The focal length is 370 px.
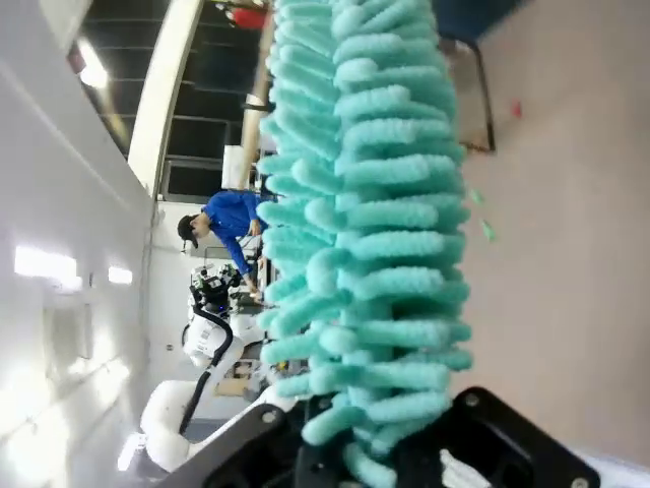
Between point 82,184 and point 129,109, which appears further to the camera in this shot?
point 129,109

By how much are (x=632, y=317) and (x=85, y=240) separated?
3645 mm

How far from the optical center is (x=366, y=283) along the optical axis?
9.3cm

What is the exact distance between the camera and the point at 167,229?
5.348 meters

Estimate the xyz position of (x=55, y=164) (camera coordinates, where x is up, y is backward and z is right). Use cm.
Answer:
(68.0, -221.5, -196.7)

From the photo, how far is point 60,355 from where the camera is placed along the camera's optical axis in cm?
240.4

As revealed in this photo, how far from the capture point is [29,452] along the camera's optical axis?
1.673 m

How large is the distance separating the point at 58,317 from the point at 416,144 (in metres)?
3.152

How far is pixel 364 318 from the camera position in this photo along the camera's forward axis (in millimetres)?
95

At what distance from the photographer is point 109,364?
3512mm

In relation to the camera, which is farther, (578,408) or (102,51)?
(102,51)

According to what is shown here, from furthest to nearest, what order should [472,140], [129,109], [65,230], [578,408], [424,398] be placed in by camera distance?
1. [129,109]
2. [65,230]
3. [472,140]
4. [578,408]
5. [424,398]

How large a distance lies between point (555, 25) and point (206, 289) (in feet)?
3.264

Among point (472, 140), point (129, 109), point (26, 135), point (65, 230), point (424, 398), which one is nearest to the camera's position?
point (424, 398)

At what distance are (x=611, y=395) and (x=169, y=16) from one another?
6.564 m

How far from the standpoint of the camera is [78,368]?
272.5 centimetres

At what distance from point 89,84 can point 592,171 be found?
556.5 centimetres

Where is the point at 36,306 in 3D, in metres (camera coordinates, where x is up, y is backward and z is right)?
(-0.362, -2.063, -2.002)

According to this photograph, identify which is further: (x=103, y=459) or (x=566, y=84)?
(x=103, y=459)

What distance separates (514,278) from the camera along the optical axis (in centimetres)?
42.1

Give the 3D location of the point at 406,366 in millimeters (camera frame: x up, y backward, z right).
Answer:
(-29, -92, 23)

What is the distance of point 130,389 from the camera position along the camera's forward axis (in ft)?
13.785

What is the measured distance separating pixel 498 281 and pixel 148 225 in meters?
5.518
